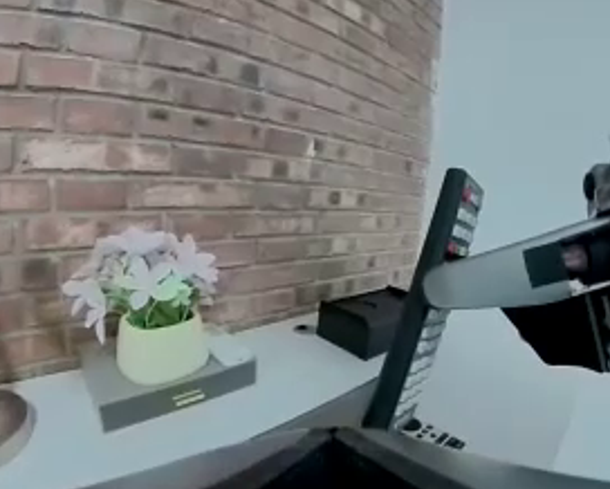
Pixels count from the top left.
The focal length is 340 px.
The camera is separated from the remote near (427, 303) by 183 mm.
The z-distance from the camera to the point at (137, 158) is 520 mm.
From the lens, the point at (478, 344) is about 750 mm away.
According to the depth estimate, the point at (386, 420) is 172 mm from the camera.
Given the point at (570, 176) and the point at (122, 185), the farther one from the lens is the point at (570, 176).
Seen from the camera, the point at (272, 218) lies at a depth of 718 mm.
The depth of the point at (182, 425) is 404 mm.
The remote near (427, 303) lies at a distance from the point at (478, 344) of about 703 mm.
